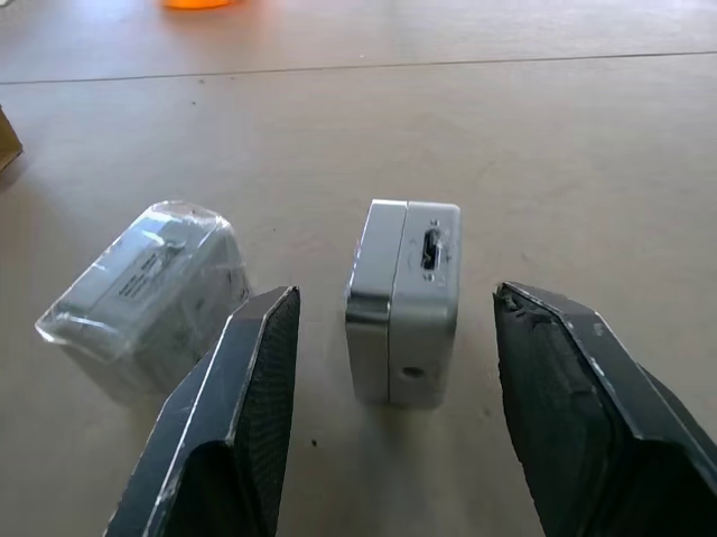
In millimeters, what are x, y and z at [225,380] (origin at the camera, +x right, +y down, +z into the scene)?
(-19, 17, 65)

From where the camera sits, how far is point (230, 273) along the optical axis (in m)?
0.12

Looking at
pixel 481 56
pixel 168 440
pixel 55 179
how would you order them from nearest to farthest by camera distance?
pixel 168 440 < pixel 55 179 < pixel 481 56

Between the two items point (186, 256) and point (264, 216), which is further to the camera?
point (264, 216)

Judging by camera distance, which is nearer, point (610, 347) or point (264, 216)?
point (610, 347)

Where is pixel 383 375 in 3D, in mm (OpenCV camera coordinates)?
(7, 24, 101)

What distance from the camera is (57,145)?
21.2 centimetres

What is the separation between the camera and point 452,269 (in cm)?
9.4

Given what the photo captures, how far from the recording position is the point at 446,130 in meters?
0.20

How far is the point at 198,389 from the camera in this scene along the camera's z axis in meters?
0.06

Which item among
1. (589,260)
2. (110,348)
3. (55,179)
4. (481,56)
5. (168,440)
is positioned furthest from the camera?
(481,56)

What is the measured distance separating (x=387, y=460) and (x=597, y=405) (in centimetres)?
5.6

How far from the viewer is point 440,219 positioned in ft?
0.35

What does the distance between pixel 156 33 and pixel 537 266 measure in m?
0.32

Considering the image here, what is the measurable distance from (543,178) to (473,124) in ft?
0.16

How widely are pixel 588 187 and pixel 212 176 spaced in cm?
15.2

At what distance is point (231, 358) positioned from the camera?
0.07m

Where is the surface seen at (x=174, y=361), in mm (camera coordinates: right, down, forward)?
(-42, 22, 103)

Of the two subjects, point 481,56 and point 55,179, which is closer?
point 55,179

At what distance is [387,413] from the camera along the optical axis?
0.359 feet

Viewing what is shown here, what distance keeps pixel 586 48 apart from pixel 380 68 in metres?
0.12

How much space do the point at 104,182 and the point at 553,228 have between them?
0.18 m

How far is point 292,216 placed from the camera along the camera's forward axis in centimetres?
16.5
